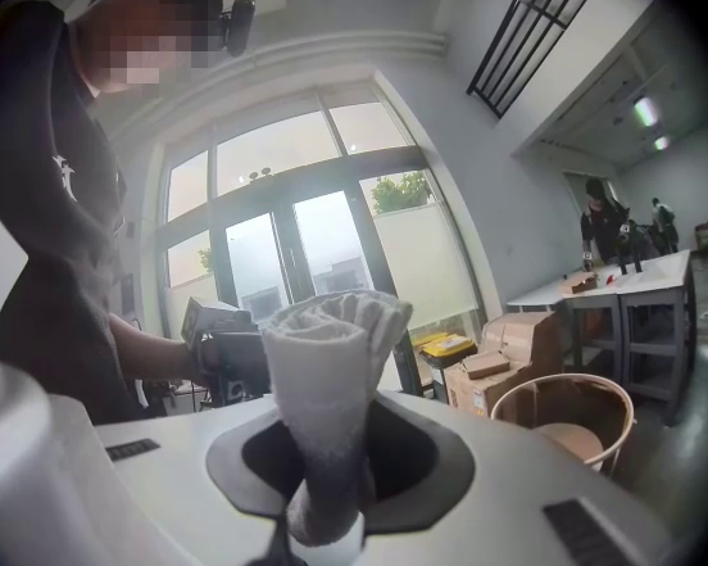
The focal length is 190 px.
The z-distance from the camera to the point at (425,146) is 205 cm.
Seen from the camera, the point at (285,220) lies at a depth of 197 cm.
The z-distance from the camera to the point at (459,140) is 190 cm.
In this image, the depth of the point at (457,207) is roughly 192 cm.
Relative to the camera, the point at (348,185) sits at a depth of 208 cm.
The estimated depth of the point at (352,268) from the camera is 195 cm.
